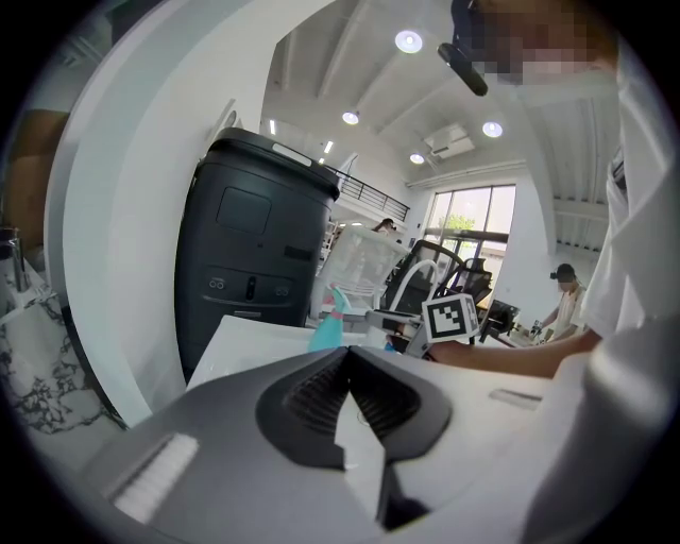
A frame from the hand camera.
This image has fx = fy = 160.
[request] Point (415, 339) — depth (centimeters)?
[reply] The depth is 22.9 centimeters.
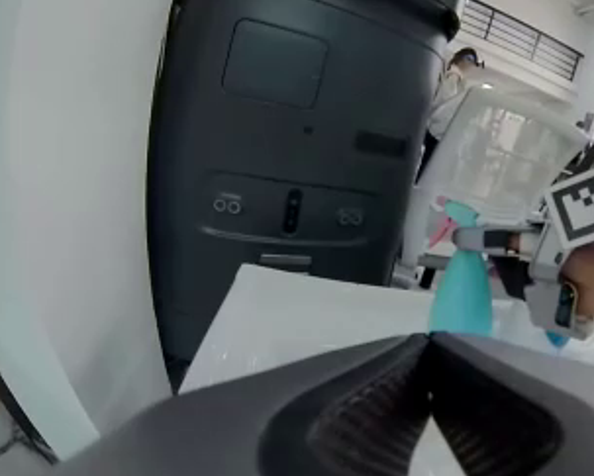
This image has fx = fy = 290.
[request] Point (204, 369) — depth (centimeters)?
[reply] The depth is 31.7 centimeters.
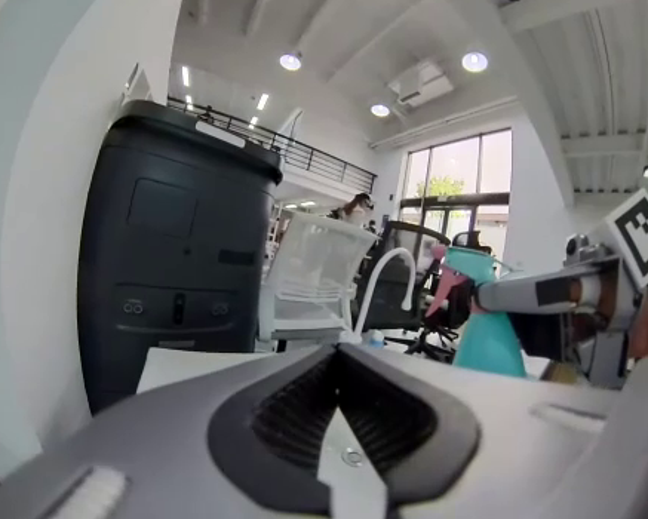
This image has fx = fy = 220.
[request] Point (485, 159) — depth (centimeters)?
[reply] The depth is 420.1 centimeters.
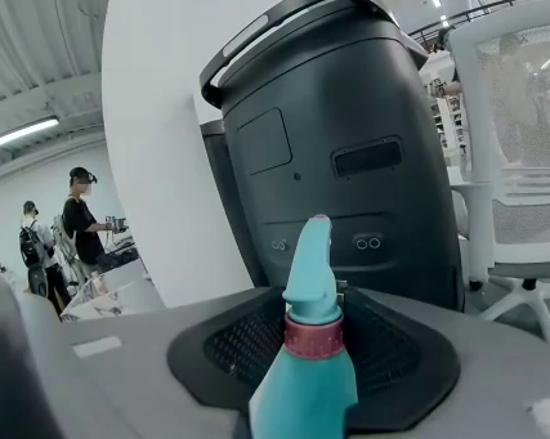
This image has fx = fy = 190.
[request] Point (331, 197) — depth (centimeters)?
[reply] The depth is 35.9 centimeters.
